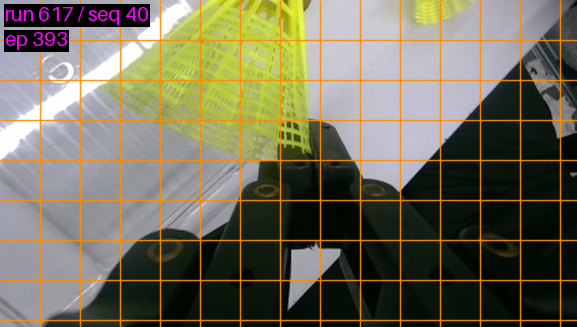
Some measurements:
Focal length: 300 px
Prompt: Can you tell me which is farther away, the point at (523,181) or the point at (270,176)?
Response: The point at (523,181)

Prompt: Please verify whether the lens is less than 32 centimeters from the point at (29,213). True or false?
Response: True

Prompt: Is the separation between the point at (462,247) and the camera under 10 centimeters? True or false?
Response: True

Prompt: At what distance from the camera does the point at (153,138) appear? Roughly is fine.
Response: Roughly 21 centimeters

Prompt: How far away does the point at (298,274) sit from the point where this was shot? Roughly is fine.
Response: Roughly 24 centimeters

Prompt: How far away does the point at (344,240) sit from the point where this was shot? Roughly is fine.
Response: Roughly 9 centimeters

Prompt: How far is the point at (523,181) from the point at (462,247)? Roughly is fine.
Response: Roughly 38 centimeters

